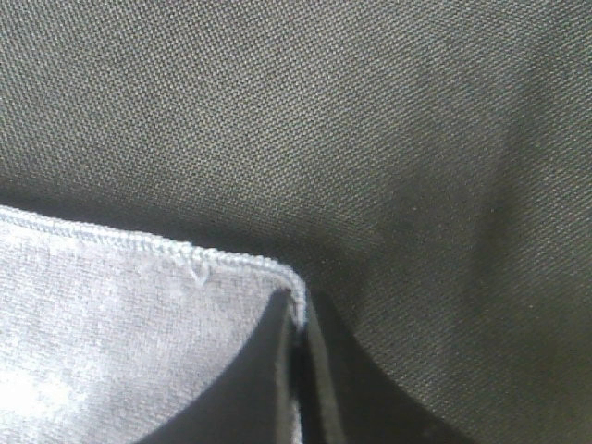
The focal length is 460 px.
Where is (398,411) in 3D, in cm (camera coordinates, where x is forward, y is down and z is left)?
(6.8, 3.0, -1.5)

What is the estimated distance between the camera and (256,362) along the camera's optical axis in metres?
0.083

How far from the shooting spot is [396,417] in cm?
6.6

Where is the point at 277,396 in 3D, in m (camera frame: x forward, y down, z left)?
(0.072, 0.029, 0.003)

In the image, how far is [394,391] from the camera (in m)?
0.074

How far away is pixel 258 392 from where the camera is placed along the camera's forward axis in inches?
2.87

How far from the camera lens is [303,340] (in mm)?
98

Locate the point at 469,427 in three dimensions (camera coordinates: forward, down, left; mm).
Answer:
(131, 62, -48)

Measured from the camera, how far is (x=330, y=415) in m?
0.066

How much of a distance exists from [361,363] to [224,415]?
27 millimetres

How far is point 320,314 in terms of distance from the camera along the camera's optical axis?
0.101m

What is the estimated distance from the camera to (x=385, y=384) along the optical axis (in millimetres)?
76

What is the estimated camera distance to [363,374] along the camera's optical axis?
7.9 cm
